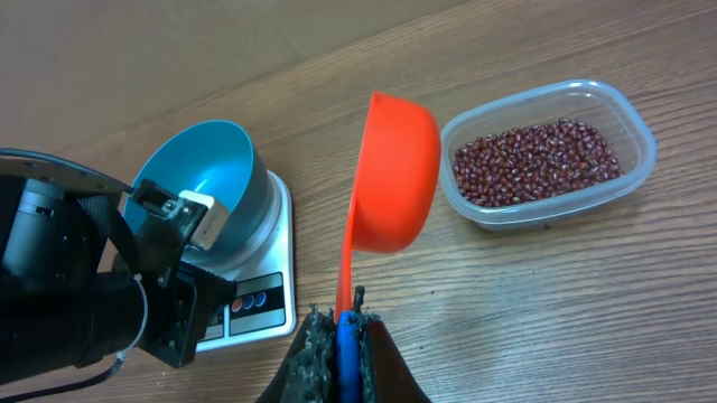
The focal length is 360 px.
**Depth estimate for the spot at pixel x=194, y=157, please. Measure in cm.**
45.4 cm

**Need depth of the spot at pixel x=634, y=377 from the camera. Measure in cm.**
26.8 cm

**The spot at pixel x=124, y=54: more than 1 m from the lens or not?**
no

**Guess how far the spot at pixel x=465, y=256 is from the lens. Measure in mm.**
354 mm

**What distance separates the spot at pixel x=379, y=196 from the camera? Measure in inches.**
4.5 in

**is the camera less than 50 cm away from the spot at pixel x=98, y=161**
no

